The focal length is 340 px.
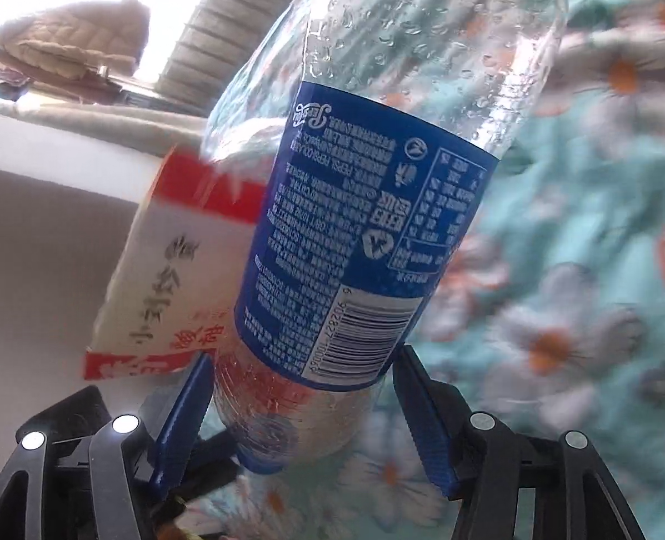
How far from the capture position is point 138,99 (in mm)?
1410

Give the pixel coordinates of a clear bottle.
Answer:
[415, 73]

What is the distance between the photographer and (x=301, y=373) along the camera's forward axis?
96 mm

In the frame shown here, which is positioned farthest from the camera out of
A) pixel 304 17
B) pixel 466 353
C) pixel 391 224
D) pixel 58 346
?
pixel 58 346

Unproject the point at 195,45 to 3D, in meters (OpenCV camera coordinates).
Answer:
(-0.867, -1.479, 1.753)

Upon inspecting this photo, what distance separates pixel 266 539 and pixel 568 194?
278 mm

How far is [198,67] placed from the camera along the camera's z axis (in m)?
1.910

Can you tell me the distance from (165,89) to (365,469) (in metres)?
2.609

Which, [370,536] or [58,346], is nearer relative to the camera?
[370,536]

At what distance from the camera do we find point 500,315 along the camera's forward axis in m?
0.118

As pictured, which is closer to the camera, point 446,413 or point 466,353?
point 446,413

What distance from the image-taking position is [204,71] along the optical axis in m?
1.950

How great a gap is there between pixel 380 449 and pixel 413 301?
3.67 inches

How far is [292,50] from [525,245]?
29.2cm

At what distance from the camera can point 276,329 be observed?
0.094 m

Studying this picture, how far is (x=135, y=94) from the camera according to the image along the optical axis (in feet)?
4.615

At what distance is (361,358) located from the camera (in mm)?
96

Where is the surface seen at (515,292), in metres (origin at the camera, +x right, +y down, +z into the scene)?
(0.069, 0.008, 0.115)
